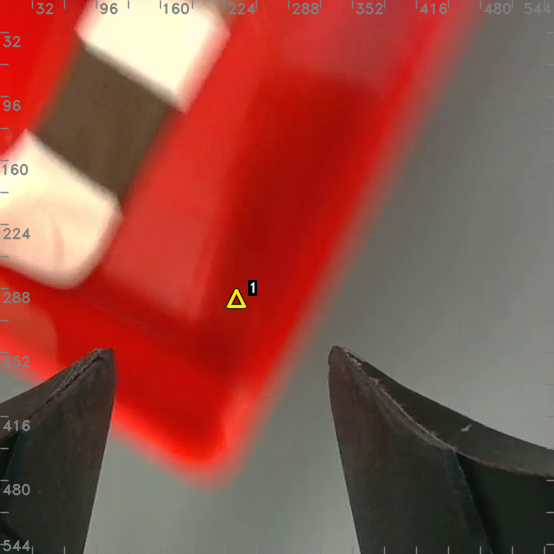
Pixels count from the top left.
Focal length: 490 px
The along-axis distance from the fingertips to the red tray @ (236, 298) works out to 92 mm.
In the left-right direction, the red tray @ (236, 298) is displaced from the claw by 9 mm to the right.
